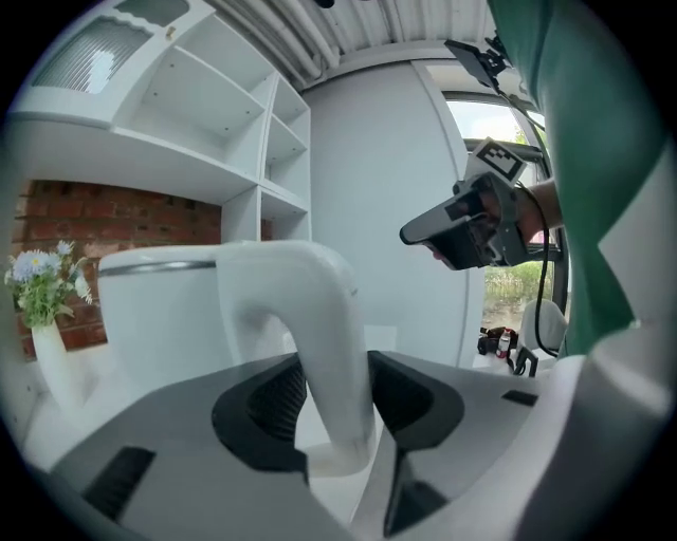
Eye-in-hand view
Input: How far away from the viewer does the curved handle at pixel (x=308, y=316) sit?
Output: Roughly 75 millimetres.
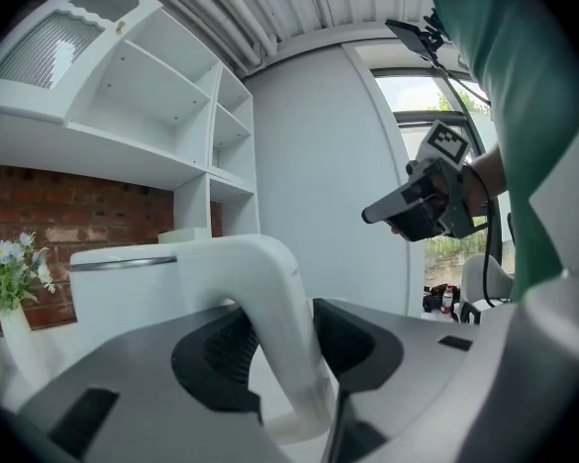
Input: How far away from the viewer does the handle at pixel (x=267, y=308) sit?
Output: Roughly 85 millimetres.
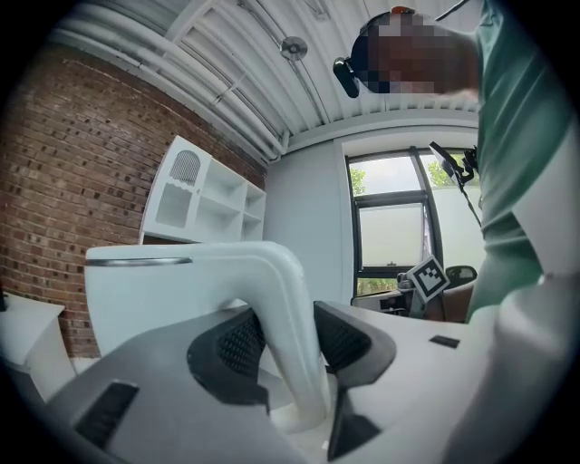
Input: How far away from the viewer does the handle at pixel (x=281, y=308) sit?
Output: Roughly 84 millimetres.
